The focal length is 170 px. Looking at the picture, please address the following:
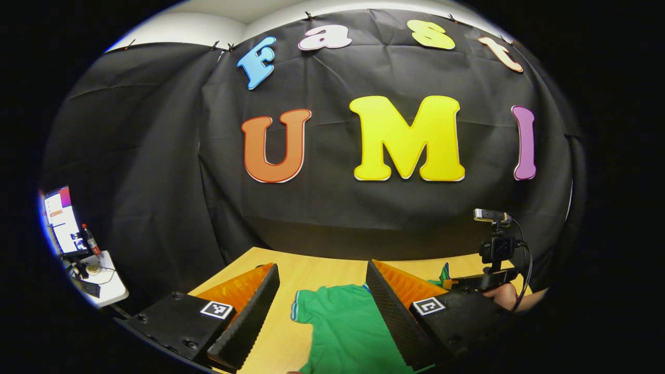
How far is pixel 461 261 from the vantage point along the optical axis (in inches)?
15.68

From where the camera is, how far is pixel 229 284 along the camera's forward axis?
84 millimetres
